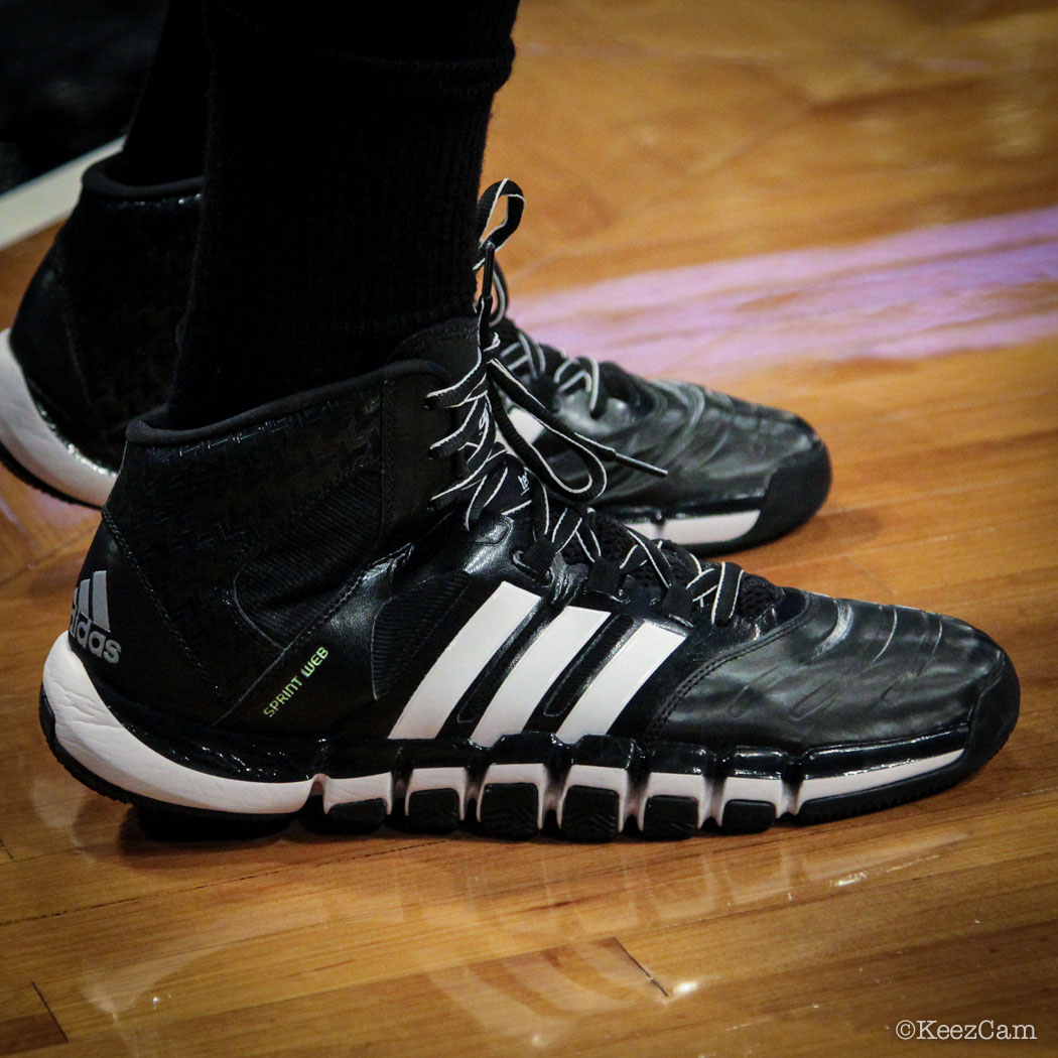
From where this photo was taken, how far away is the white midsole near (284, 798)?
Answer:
about 626mm
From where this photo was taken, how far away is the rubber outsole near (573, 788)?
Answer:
about 628mm
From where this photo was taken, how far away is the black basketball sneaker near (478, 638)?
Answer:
about 622mm
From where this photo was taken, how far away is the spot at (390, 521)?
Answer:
about 608mm
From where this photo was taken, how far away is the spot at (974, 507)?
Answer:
about 836mm
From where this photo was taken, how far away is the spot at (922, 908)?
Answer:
about 601mm
